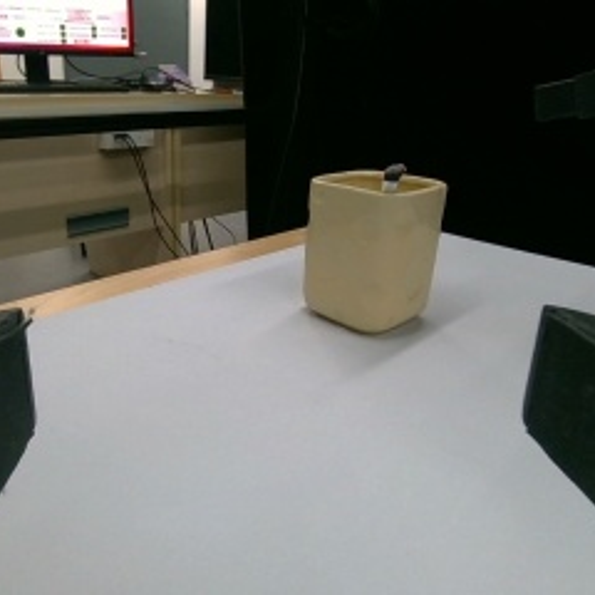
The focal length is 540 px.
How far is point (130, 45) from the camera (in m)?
1.778
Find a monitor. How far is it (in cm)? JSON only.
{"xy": [38, 30], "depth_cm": 162.7}
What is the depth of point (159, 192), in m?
1.698
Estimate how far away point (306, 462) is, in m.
0.273
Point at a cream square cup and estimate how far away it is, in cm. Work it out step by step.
Location: (373, 229)
Edge pixels: (307, 245), (435, 258)
Apparent size = √((435 − 307)² + (258 − 245)²) = 129 px
Physical size ≈ 9.7 cm
Depth = focal length × physical size / apparent size = 540 × 9.7 / 129 = 40.6 cm
